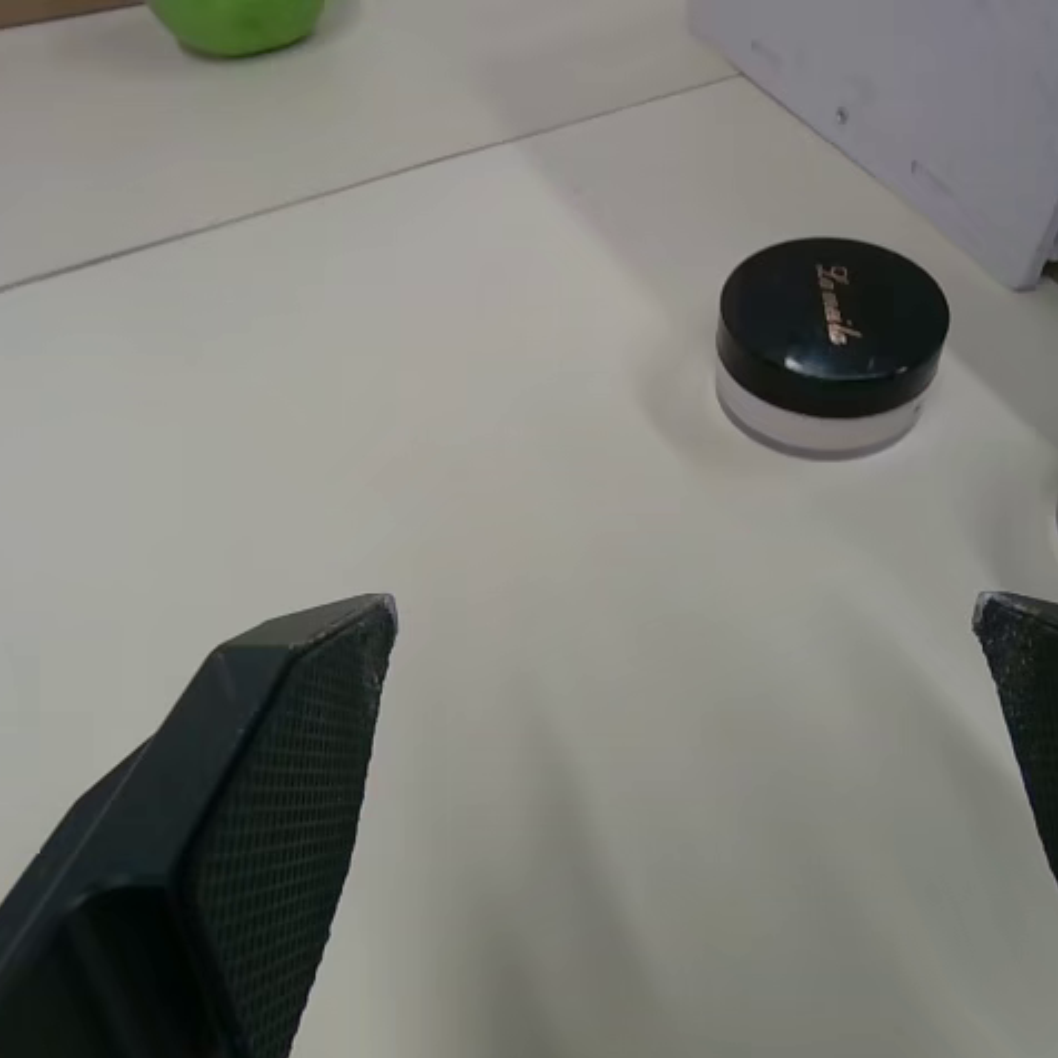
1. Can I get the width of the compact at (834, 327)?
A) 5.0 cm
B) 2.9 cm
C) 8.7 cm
A)
